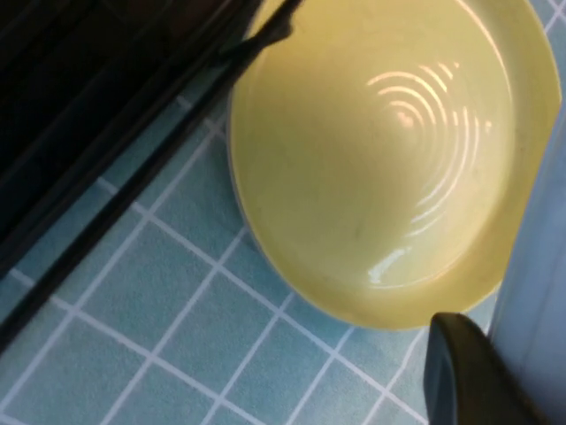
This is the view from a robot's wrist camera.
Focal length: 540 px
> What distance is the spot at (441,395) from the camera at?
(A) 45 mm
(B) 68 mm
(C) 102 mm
(C) 102 mm
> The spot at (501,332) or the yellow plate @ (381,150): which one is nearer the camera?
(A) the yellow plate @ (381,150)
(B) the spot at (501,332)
(B) the spot at (501,332)
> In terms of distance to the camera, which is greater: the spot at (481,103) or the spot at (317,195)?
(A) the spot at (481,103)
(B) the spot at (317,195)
(A) the spot at (481,103)
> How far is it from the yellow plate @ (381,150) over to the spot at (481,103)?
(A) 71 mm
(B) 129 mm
(A) 71 mm
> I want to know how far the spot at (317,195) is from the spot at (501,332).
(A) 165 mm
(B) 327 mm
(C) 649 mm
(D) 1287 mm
(A) 165 mm
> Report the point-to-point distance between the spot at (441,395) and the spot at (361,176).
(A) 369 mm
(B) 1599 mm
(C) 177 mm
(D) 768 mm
(C) 177 mm
